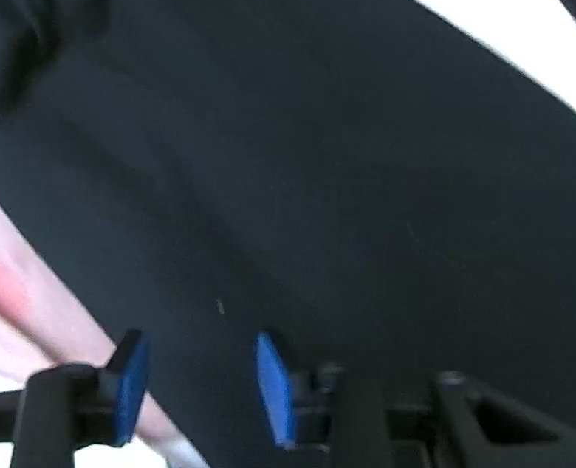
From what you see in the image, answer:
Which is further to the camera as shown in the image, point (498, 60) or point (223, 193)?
point (498, 60)

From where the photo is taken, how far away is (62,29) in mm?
242

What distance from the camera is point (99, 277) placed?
206 mm

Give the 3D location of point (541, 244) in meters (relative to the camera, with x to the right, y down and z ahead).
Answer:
(0.134, 0.007, 0.265)

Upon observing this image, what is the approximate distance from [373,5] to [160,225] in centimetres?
18.2

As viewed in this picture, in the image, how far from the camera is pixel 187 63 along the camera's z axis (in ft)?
0.82

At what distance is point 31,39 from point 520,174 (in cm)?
26.0

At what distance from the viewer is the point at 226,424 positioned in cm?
19.5

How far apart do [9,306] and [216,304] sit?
0.08 m

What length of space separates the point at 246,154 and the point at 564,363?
18.6 cm

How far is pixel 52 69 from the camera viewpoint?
0.24 meters

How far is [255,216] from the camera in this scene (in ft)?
0.76

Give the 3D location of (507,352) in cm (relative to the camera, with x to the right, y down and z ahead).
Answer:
(10.4, 5.5, 23.8)

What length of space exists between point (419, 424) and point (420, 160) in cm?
19.5

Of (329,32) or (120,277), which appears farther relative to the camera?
(329,32)

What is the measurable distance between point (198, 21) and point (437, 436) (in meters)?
0.23

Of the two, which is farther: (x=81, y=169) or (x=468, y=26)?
(x=468, y=26)

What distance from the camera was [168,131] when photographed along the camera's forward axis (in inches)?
9.35

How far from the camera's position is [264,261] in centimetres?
22.5

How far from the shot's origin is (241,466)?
7.52 inches

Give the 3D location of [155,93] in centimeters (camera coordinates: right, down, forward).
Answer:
(-6.1, -6.5, 24.3)
